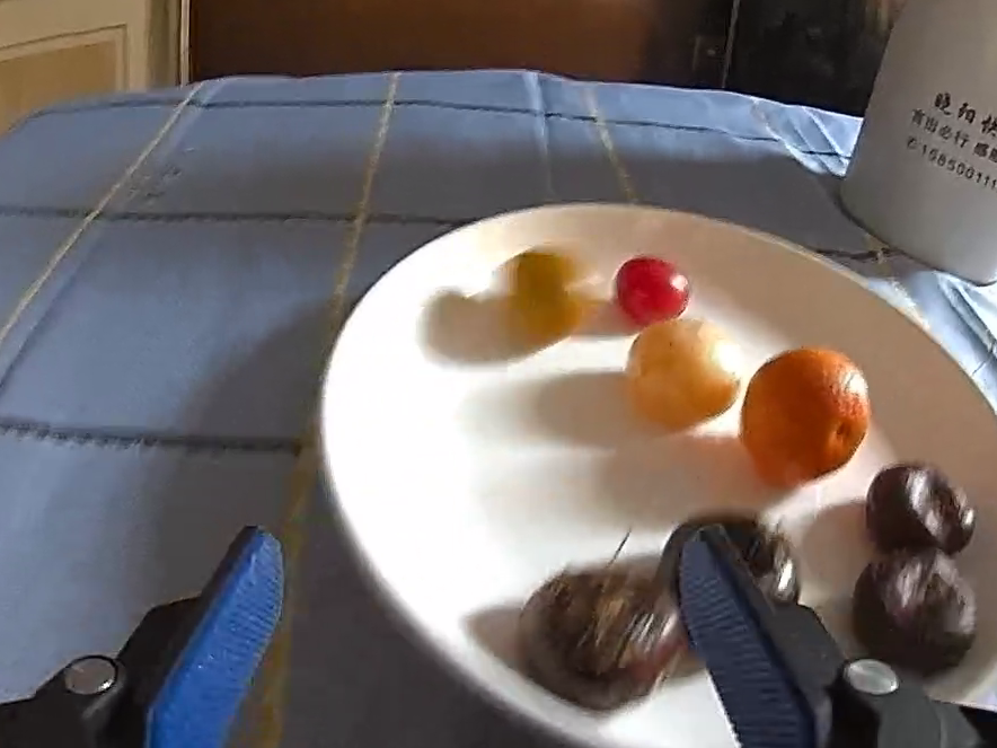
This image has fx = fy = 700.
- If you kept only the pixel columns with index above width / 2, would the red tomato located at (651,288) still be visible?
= yes
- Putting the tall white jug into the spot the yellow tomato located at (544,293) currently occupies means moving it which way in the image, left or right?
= left
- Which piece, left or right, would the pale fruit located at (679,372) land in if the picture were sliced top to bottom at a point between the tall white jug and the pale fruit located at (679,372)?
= left
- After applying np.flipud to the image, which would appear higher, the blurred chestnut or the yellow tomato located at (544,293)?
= the blurred chestnut
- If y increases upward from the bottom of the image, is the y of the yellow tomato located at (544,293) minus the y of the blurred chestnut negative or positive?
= positive
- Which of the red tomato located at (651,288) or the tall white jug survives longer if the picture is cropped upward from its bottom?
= the tall white jug
